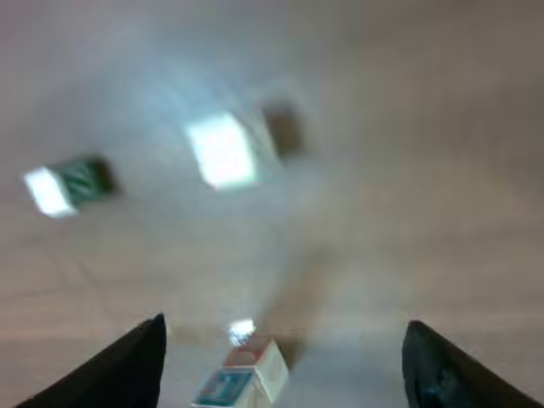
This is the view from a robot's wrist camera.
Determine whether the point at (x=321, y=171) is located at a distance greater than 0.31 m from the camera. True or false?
False.
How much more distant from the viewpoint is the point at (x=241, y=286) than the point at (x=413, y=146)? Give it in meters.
0.076
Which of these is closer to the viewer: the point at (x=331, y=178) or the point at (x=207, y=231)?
point at (x=331, y=178)
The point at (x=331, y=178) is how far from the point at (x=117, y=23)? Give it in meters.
0.156
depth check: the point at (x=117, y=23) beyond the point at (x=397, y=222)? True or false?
True.
